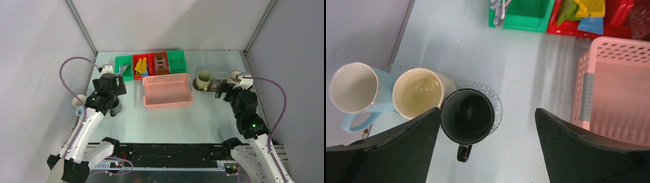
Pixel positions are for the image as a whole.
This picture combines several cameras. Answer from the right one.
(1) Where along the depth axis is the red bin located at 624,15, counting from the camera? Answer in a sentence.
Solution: Its depth is about 29.4 cm.
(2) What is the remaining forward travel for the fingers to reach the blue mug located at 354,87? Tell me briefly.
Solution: 10.6 cm forward.
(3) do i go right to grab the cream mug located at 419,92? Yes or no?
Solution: No.
